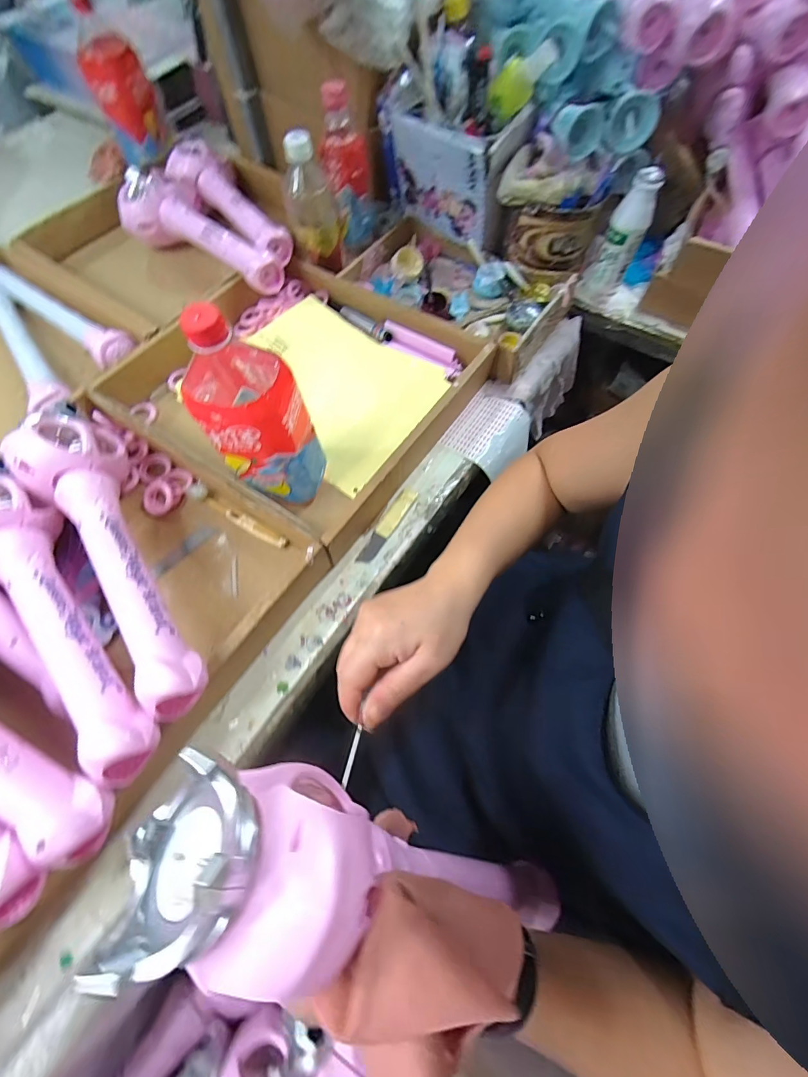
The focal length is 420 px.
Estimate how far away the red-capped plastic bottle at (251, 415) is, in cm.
40.7
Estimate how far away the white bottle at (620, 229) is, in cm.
60.2
